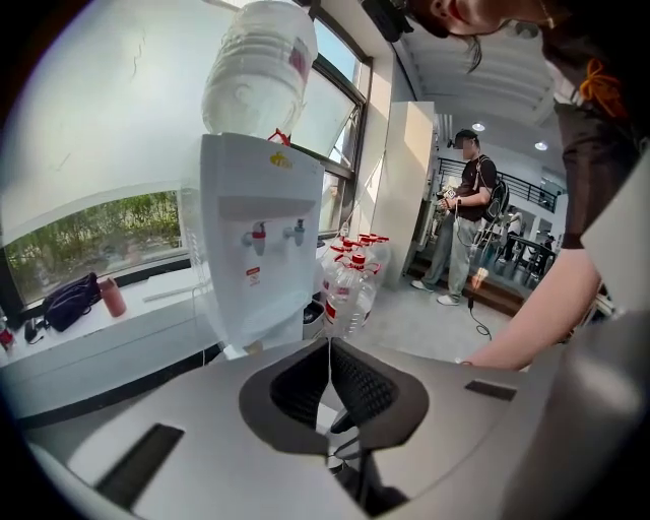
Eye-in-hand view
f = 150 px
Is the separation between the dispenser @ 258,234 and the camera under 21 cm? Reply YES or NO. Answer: NO
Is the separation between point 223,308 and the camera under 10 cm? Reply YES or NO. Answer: NO
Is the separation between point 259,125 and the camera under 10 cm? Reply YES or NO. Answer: NO
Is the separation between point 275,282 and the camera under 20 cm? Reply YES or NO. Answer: NO
